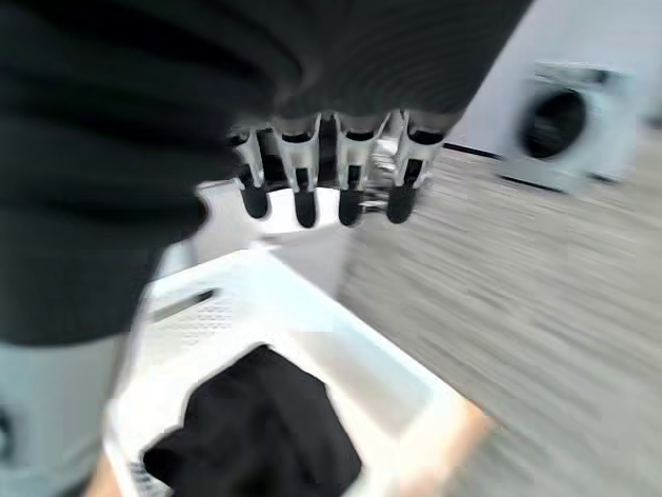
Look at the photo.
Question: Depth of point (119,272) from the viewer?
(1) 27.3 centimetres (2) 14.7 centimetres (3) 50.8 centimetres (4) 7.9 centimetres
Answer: (4)

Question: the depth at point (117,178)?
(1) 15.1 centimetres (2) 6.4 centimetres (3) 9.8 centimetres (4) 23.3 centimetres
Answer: (2)

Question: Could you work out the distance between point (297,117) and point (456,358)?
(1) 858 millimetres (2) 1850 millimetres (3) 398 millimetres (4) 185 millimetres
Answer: (1)

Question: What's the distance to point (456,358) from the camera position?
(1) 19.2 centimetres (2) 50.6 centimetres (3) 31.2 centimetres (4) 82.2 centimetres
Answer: (4)

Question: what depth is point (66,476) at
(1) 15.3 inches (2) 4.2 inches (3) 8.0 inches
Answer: (2)

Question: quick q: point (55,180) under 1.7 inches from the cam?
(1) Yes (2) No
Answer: (2)

